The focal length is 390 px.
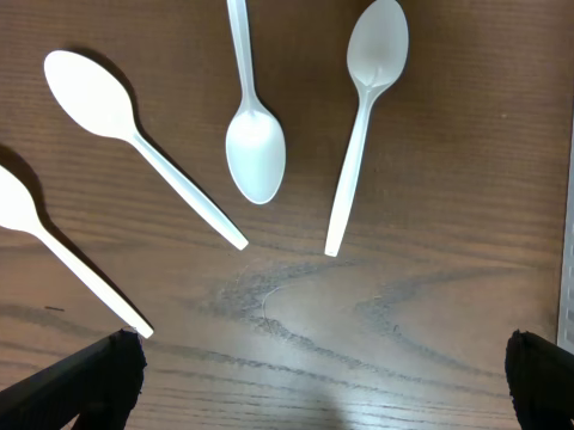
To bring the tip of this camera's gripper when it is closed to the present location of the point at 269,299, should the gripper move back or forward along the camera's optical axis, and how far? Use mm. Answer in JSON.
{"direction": "forward", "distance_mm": 166}

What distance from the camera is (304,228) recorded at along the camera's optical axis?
0.838 ft

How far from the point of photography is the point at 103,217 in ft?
0.886

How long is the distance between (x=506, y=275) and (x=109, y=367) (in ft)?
0.788

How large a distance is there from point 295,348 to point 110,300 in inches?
5.08

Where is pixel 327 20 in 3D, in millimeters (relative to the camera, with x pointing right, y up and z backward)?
(26, 124, -246)

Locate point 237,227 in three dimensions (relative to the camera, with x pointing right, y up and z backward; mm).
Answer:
(-32, -8, -260)

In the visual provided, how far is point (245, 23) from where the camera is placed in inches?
9.85

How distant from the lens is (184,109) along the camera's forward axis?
0.259 meters

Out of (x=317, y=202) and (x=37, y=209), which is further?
(x=37, y=209)

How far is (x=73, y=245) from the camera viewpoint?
0.274m

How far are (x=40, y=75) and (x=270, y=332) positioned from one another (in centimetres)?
22.9

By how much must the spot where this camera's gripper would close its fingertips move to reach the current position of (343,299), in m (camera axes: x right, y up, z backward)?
(0.031, -0.022, -0.160)

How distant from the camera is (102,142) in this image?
0.267 metres

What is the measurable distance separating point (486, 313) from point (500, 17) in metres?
0.191

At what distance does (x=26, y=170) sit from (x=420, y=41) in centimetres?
27.3

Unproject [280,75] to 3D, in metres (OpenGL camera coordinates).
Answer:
(-0.004, 0.090, -0.251)

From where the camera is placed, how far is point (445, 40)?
0.238 metres

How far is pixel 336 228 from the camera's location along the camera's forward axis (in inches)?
9.93

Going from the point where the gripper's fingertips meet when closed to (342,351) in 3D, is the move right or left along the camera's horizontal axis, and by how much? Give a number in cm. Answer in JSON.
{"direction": "right", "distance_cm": 3.0}

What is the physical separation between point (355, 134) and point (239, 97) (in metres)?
0.079

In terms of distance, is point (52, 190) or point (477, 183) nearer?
point (477, 183)

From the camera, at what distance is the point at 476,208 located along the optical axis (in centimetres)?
24.2

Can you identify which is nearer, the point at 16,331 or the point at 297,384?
the point at 297,384

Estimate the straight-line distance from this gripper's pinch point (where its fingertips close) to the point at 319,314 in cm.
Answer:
16.7
